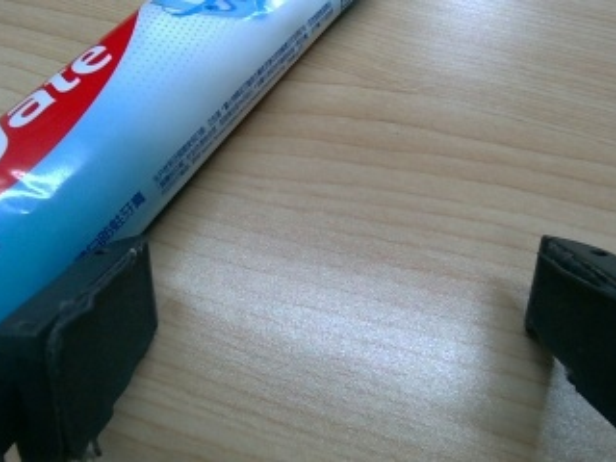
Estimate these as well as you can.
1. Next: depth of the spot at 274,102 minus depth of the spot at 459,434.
Along the viewing axis, the spot at 274,102 lies beyond the spot at 459,434 by 4.0 cm.
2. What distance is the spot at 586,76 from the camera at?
From where the picture was taken, the spot at 586,76 is about 14.0 cm away.
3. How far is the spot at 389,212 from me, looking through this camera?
The depth of the spot at 389,212 is 11.6 cm.
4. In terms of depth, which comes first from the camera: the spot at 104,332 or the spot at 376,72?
Comparing the spot at 104,332 and the spot at 376,72, the smaller distance from the camera belongs to the spot at 104,332.
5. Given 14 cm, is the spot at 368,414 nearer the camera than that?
yes
